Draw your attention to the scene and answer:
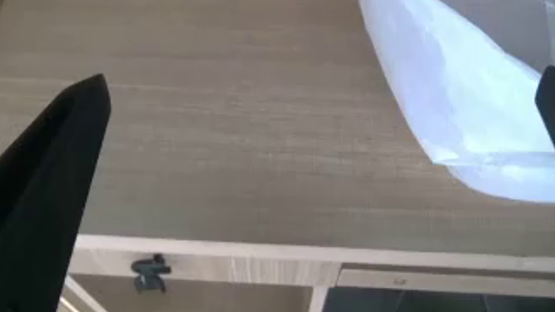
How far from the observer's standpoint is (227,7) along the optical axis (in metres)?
0.506

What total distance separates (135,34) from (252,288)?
601 millimetres

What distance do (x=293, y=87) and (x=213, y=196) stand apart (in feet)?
0.377

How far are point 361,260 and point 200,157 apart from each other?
0.140 m

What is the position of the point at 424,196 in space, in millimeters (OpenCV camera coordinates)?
(106, 30, 419)

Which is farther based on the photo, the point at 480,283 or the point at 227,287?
the point at 227,287

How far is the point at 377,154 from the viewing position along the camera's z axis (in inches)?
17.13

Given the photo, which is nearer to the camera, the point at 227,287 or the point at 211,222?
the point at 211,222

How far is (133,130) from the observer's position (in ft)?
1.445

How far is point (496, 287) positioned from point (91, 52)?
407mm

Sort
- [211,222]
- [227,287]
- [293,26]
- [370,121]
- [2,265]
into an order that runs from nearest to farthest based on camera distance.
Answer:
[2,265]
[211,222]
[370,121]
[293,26]
[227,287]

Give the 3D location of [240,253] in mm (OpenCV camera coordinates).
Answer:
(-27, 69, 407)

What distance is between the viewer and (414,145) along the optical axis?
1.449 ft

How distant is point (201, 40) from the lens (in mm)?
487

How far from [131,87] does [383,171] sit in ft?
0.696

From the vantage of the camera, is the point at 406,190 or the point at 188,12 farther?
the point at 188,12

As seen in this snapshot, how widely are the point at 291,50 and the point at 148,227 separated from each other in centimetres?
19.2

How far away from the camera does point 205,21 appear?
49.7cm

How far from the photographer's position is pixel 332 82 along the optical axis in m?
0.468

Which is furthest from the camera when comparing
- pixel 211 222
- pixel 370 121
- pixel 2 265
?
pixel 370 121

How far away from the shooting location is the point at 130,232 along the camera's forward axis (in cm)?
40.1

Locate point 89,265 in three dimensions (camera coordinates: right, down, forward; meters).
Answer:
(-0.160, 0.092, 0.484)

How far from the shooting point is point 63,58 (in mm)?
474
